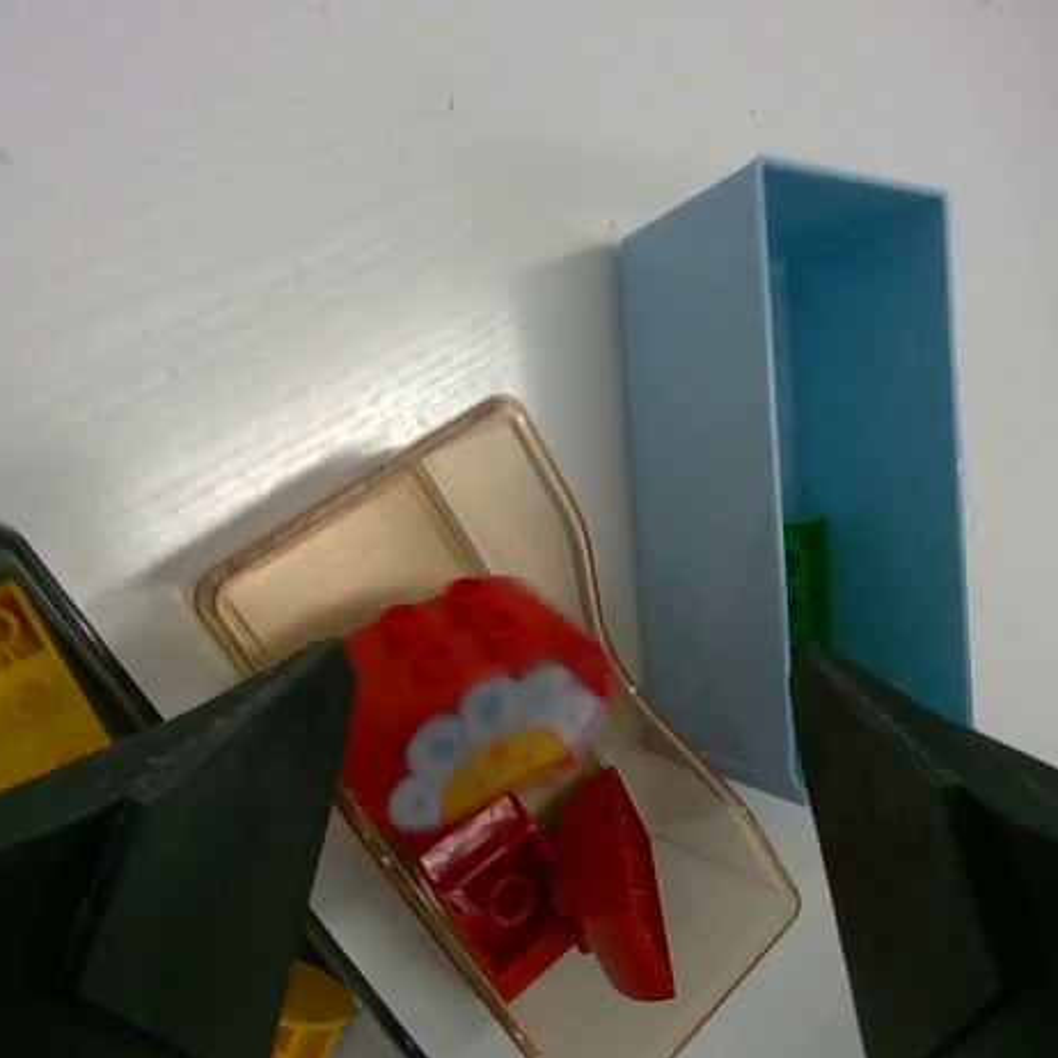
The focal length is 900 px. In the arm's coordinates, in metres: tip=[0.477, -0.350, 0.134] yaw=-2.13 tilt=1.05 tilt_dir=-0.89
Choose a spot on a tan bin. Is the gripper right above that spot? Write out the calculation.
Tan bin: pixel (337, 539)
Going straight down, the gripper lands at: (377, 653)
Gap right in the image ≈ -0.025 m
Gap up in the image ≈ 0.025 m
Image right, in the arm's axes = (cos(yaw), sin(yaw)) = (cos(-2.13), sin(-2.13)) = (-0.531, -0.848)
Image up, in the arm's axes = (-sin(yaw), cos(yaw)) = (0.848, -0.531)
Move = gap right · image right + gap up · image up = -0.025 · (-0.531, -0.848) + 0.025 · (0.848, -0.531) = (0.034, 0.008) m
New position = tip + move = (0.477, -0.350) + (0.034, 0.008) = (0.511, -0.342) m
Length of the move = √(0.034² + 0.008²) = 0.035 m
Lined up (within 0.02 m)? 0.035 ≥ 0.02, so no
